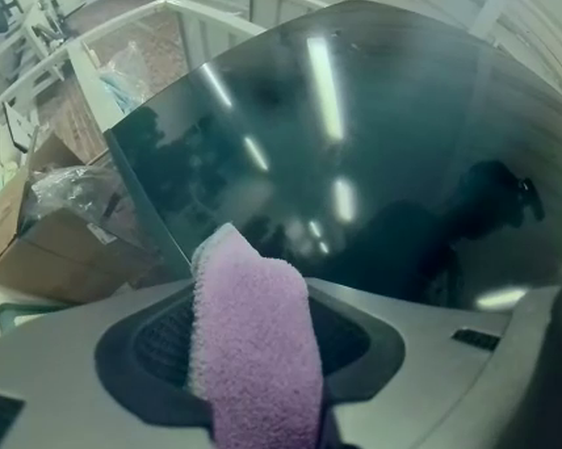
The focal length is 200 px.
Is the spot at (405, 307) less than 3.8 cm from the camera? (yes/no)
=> No
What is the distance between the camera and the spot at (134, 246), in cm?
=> 40.5 cm
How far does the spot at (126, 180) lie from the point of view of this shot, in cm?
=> 17.6 cm
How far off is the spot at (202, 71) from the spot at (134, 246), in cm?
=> 41.5 cm
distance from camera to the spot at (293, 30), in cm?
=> 25.3 cm
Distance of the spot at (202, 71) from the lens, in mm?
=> 221 mm
